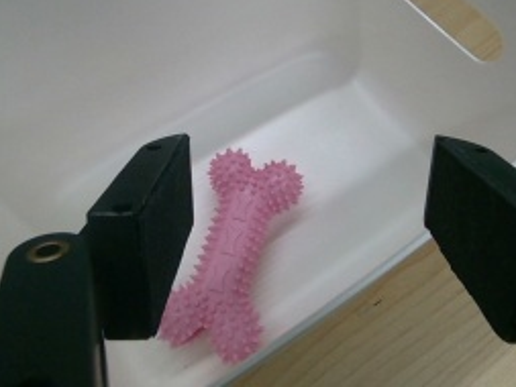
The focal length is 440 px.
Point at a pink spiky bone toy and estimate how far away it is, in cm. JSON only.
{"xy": [237, 243], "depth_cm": 24.2}
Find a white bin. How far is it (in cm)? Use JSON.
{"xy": [88, 51], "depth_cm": 23.1}
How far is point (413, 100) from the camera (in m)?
0.292
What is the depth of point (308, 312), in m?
0.254
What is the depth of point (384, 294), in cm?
26.4
